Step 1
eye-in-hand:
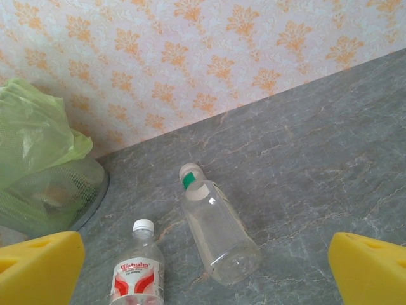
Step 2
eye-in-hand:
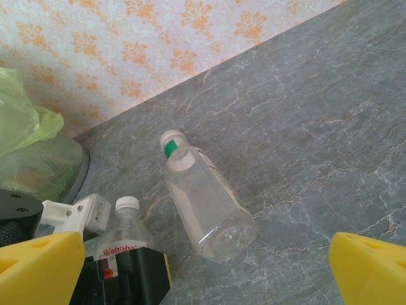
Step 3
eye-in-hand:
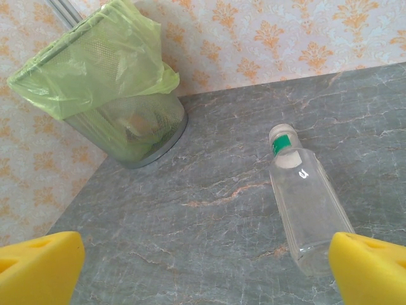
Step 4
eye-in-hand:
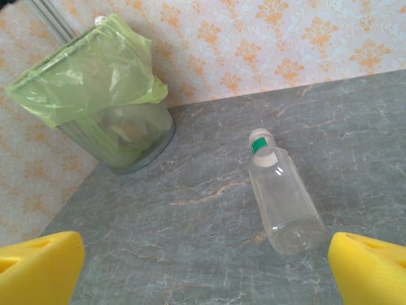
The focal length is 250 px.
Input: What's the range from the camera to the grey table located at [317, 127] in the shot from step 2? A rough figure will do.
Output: 30 centimetres or so.
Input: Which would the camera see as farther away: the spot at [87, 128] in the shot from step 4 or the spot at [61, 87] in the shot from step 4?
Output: My answer is the spot at [87, 128] in the shot from step 4.
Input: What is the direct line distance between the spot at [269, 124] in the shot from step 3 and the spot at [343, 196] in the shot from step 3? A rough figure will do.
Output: 19 centimetres
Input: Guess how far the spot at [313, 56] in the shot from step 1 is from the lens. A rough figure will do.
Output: The depth is 45 centimetres.
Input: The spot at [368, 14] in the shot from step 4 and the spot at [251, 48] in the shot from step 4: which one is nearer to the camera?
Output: The spot at [368, 14] in the shot from step 4 is nearer the lens.
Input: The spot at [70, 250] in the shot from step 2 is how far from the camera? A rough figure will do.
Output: Estimated at 9 centimetres.
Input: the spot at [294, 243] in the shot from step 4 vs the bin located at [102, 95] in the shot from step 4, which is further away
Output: The bin located at [102, 95] in the shot from step 4 lies farther out.
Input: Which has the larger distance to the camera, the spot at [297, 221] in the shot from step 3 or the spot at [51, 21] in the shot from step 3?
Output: The spot at [51, 21] in the shot from step 3, I'd say.
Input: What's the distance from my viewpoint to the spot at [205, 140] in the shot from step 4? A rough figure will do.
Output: Its depth is about 54 centimetres.
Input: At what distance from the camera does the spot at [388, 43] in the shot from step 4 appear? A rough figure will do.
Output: The depth is 41 centimetres.
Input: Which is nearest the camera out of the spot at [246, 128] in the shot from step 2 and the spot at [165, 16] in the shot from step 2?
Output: The spot at [246, 128] in the shot from step 2, I think.
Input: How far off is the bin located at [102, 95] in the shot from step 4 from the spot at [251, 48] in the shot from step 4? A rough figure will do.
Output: Around 31 centimetres, point to point.
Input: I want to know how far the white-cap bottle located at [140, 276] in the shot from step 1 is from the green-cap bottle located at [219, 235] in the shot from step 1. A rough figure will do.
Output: Roughly 12 centimetres.
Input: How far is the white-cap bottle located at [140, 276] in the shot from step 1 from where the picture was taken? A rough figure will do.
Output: Roughly 31 centimetres.
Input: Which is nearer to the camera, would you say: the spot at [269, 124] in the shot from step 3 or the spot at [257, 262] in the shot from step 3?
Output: The spot at [257, 262] in the shot from step 3, I think.
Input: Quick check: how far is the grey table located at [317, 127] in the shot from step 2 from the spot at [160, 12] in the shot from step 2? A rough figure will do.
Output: About 32 centimetres, straight-line.
